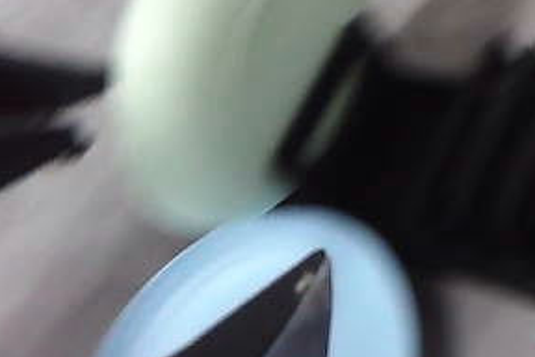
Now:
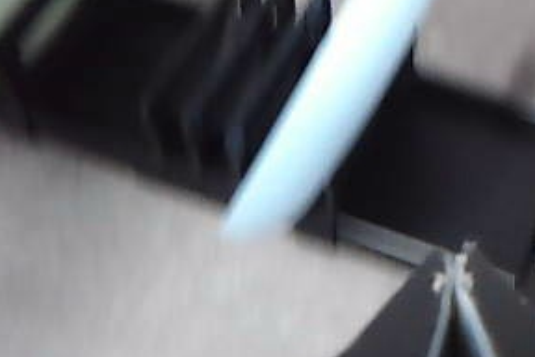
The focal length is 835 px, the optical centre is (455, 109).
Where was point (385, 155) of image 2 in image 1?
out of view
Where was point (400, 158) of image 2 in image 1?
out of view
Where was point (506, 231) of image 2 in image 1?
out of view
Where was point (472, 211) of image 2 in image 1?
out of view
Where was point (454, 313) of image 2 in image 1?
on the gripper
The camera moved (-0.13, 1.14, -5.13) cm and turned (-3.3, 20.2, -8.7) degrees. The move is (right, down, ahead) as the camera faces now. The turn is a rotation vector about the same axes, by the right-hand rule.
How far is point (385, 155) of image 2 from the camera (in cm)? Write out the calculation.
Same point in image 1: out of view, so can't triangulate
Depth ≈ 46.9 cm
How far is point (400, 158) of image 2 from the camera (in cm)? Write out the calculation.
Same point in image 1: out of view, so can't triangulate
Depth ≈ 46.8 cm
